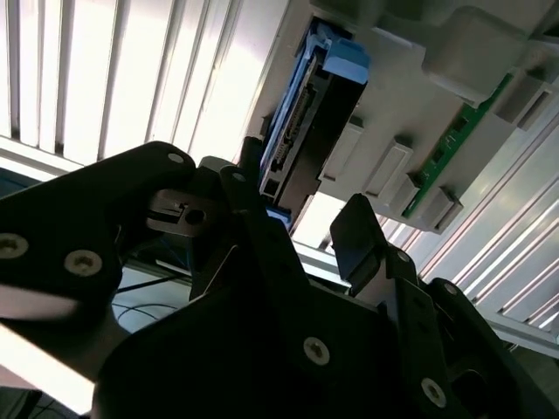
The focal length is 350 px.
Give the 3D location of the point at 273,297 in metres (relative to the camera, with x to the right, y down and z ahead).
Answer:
(-0.001, 0.018, 0.071)

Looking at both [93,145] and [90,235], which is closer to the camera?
[90,235]

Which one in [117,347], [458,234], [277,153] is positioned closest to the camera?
[117,347]

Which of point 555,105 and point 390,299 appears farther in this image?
point 555,105

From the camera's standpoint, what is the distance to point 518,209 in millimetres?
333

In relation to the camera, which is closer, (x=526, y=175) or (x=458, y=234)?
(x=526, y=175)

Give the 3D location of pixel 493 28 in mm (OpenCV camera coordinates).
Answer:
(81, -68, 128)

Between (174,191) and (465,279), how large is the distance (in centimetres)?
38.4

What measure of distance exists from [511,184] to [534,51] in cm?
11.8

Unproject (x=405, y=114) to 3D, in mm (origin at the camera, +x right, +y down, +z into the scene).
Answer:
(105, -77, 284)

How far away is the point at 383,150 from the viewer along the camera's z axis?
302 mm

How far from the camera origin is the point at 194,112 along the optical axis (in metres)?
0.30

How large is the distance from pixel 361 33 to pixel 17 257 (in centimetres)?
26.2

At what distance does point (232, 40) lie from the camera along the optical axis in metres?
0.27

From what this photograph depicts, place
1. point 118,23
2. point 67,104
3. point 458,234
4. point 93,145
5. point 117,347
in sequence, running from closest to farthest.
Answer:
point 117,347 < point 118,23 < point 67,104 < point 93,145 < point 458,234

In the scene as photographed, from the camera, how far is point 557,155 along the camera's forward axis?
302mm

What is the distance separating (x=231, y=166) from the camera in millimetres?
120

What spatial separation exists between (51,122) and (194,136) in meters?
0.13

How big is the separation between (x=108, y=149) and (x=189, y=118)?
0.09 meters

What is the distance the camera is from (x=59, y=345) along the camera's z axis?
2.44 inches

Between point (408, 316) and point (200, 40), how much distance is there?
262 millimetres

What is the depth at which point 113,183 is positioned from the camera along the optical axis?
0.09m

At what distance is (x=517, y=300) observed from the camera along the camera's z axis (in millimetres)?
400
